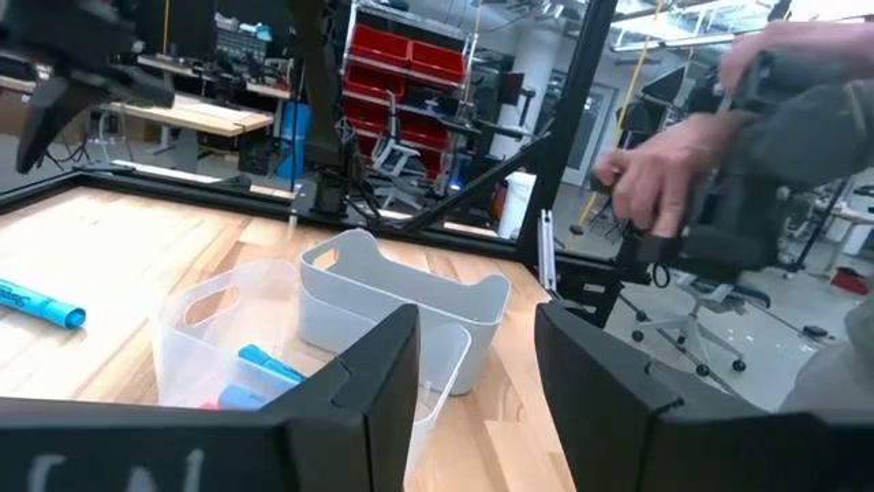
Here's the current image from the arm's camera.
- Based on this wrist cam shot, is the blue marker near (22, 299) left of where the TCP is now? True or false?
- True
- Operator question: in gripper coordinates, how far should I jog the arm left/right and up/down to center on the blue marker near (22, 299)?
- 35.7cm to the left and 10.7cm down
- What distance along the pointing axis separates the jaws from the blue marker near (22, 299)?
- 22.9cm
